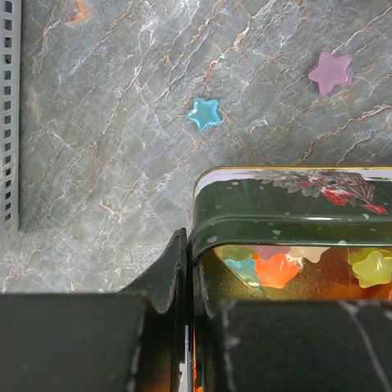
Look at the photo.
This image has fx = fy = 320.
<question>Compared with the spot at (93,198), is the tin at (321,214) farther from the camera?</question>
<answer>No</answer>
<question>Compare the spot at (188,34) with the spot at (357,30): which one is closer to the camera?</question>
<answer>The spot at (357,30) is closer to the camera.</answer>
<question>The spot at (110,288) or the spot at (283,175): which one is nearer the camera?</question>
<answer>The spot at (283,175) is in front.</answer>
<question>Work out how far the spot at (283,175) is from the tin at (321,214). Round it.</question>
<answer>Best guess: 3 centimetres.</answer>
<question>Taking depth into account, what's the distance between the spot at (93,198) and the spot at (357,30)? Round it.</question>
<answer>21 centimetres</answer>
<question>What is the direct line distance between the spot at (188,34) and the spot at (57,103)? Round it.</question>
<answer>It comes to 11 centimetres.</answer>
